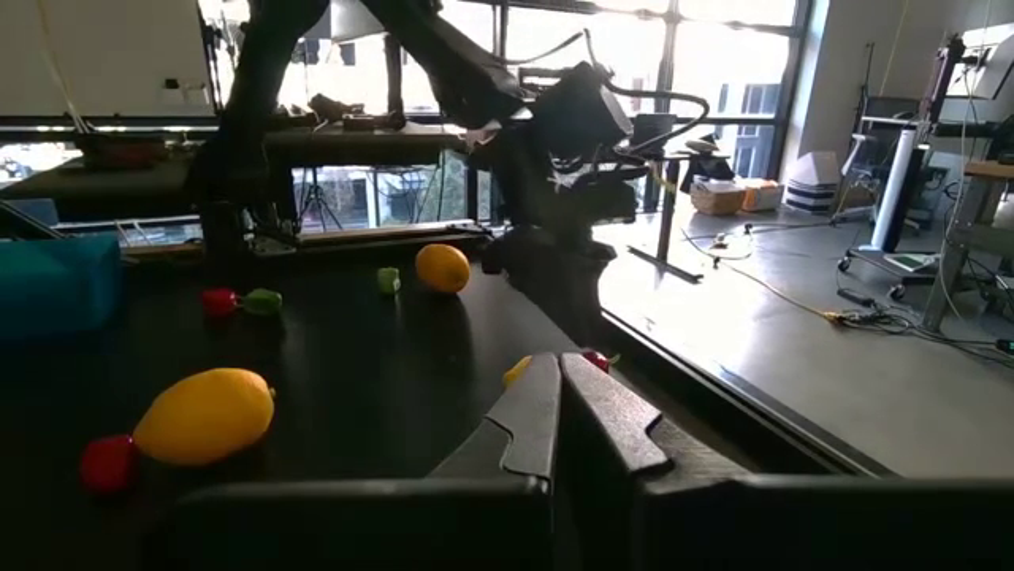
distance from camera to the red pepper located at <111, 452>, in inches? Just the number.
12.2
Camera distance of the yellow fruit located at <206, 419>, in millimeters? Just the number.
314
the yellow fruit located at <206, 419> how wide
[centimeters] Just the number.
5.5
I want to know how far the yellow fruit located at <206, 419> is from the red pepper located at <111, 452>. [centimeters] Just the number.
6.0
